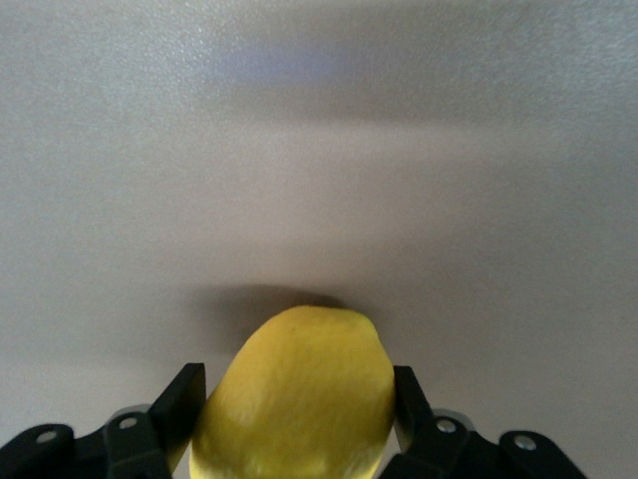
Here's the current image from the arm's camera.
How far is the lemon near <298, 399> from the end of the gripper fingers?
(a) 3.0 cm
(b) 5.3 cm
(b)
